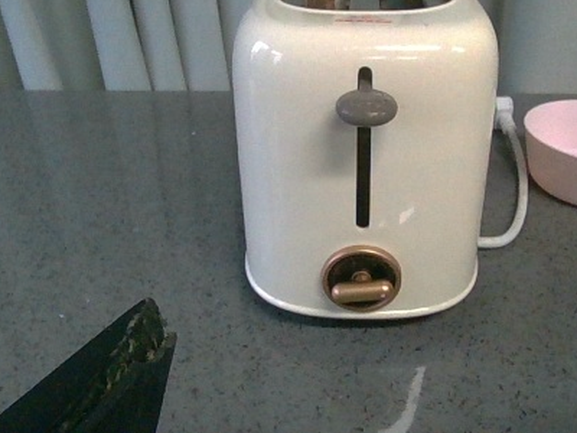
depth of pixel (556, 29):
55.6 cm
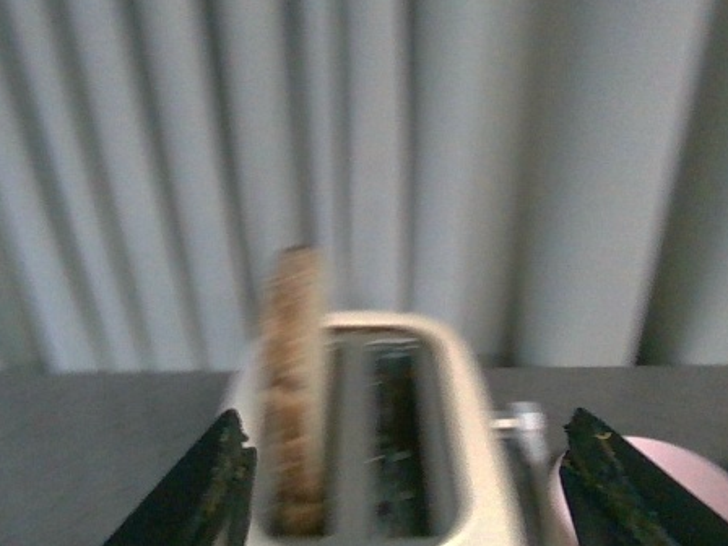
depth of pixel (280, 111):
44.6 cm
